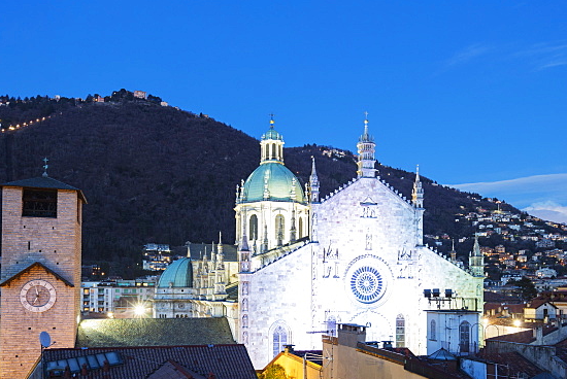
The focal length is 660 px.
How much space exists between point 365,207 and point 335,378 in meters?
29.8

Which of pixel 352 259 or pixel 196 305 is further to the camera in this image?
pixel 196 305

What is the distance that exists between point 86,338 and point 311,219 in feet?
62.9

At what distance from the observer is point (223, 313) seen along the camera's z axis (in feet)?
198

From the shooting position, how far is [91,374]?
22.5 meters

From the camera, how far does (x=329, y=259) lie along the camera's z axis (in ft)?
165

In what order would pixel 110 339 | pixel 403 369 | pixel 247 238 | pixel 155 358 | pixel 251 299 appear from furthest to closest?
pixel 247 238
pixel 251 299
pixel 110 339
pixel 155 358
pixel 403 369

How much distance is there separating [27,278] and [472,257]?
35.0 metres

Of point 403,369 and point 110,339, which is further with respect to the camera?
point 110,339

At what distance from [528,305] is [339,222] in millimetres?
29872

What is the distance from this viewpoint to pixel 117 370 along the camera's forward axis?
23027 mm

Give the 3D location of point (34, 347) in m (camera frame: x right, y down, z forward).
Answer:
(-13.63, 8.70, 36.25)

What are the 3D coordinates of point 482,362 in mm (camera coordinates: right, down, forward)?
(7448, 6466, 24524)

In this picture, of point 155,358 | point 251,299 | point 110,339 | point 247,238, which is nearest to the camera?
point 155,358

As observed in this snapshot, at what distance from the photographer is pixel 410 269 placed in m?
52.0

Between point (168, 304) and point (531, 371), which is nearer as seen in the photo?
point (531, 371)

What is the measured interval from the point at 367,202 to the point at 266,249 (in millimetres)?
14452

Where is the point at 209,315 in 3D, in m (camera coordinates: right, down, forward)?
(-7.16, 12.34, 64.13)

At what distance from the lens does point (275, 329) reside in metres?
48.6

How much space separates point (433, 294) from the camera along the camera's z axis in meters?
51.2

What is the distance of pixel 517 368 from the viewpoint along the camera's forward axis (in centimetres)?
2777

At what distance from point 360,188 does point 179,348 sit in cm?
2874

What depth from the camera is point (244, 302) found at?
47.9 meters
